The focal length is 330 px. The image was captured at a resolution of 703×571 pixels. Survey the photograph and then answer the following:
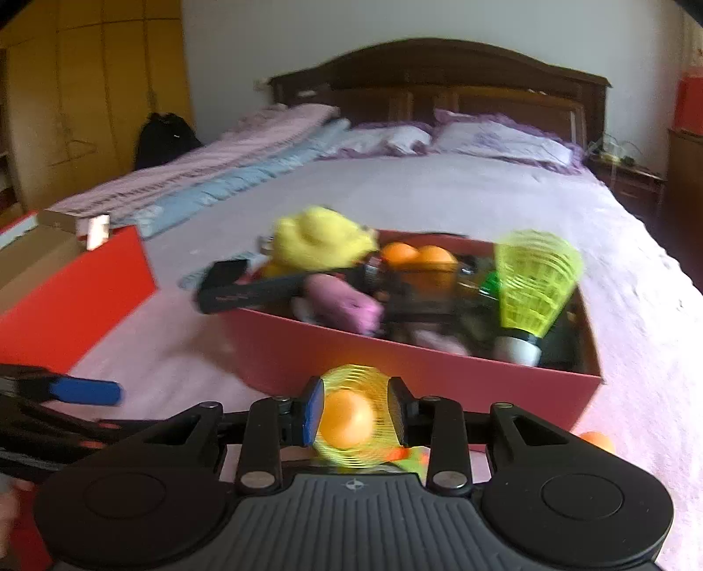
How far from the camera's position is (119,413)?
9.79 inches

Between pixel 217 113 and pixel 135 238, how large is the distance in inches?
90.41

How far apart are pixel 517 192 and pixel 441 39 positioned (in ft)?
4.074

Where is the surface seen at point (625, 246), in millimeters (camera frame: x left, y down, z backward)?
(-536, -121, -478)

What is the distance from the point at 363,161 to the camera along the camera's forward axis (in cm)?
122.9

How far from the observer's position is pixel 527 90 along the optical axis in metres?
1.263

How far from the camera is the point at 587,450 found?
57 mm

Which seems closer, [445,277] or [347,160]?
[445,277]

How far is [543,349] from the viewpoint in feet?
0.583

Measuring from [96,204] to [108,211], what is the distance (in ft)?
0.155

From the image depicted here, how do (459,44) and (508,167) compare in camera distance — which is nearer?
(508,167)

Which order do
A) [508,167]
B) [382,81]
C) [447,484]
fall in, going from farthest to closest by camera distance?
[382,81]
[508,167]
[447,484]

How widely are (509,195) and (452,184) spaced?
0.160m

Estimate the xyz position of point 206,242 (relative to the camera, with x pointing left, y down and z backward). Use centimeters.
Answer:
(30.4, -13.2, -61.0)

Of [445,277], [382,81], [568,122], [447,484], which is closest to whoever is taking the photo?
[447,484]

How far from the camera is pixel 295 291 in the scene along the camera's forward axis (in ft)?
0.753

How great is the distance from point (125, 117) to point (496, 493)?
2671mm

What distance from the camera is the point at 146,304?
41.9 centimetres

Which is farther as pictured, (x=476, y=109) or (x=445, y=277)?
(x=476, y=109)

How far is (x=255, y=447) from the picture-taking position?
0.222 ft

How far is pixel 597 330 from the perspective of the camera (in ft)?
0.979

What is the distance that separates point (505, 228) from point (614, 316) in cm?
29.3

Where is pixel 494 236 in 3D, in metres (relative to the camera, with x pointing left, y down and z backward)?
(-0.243, -0.125, -0.530)
